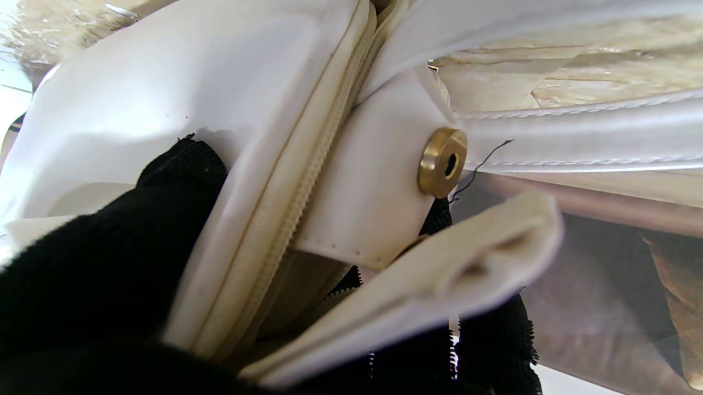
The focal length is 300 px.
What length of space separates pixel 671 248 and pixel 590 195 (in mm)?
95

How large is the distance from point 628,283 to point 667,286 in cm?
3.4

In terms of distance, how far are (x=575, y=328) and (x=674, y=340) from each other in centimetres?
8.9

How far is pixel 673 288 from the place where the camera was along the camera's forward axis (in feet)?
1.042

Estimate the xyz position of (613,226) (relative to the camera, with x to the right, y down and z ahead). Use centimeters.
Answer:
(31.7, 2.2, 34.9)

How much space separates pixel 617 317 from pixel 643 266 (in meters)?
0.064

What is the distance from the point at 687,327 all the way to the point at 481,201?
0.800 ft

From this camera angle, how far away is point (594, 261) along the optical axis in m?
0.349

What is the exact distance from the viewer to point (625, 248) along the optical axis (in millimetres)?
341

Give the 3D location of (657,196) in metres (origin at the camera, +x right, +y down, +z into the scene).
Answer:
(0.330, -0.012, 0.310)

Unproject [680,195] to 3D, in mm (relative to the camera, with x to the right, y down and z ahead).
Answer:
(323, -13, 282)

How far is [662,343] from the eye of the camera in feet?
1.028

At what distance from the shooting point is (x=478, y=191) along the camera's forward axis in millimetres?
414

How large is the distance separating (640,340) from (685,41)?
384 mm

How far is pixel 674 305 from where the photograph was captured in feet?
1.033

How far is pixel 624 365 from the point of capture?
322mm

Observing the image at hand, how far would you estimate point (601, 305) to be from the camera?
0.339 metres

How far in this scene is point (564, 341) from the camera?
1.134 ft
